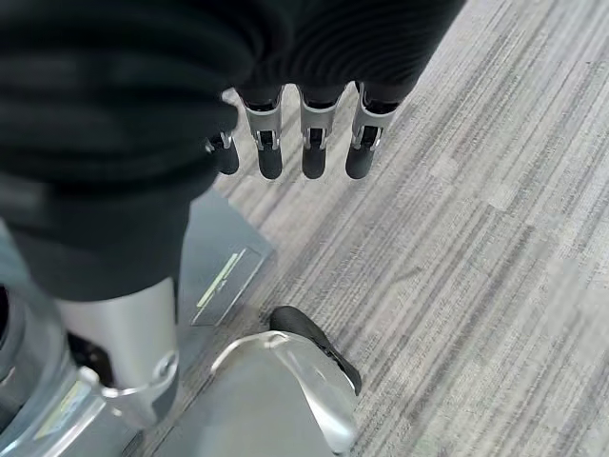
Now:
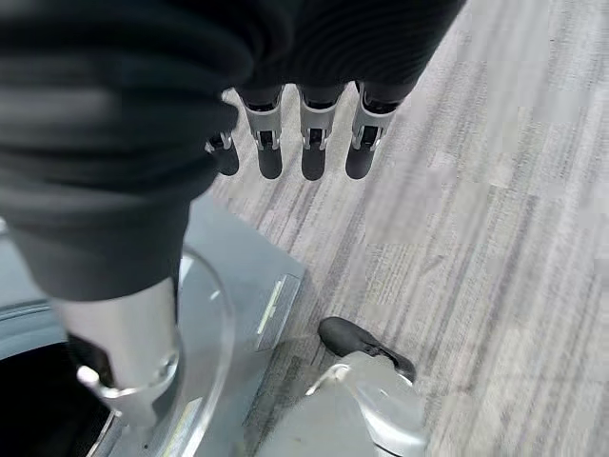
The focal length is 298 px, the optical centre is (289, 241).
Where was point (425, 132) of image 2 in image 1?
[435, 132]
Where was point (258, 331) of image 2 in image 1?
[199, 303]
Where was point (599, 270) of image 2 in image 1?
[579, 322]
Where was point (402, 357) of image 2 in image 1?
[351, 366]
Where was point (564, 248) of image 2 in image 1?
[549, 290]
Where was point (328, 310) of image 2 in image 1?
[286, 299]
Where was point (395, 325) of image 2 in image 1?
[352, 329]
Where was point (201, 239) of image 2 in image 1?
hidden
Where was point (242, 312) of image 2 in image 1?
hidden
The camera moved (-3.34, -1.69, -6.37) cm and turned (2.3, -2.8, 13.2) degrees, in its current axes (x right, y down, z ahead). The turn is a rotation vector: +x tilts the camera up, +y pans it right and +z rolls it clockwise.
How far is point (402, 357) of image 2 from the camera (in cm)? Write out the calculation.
Match in image 1: (351, 366)
Lens distortion: small
Corrected for the turn = (351, 366) rotated by (-2.3, 2.8, -13.2) degrees = (397, 362)
Disparity in x = 397 - 402 = -5 px, too small to triangulate
Depth ~ 52.0 cm
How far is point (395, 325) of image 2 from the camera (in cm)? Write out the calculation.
Match in image 1: (352, 329)
Lens distortion: small
Corrected for the turn = (352, 329) rotated by (-2.3, 2.8, -13.2) degrees = (389, 324)
Disparity in x = 389 - 395 = -6 px, too small to triangulate
Depth ~ 55.1 cm
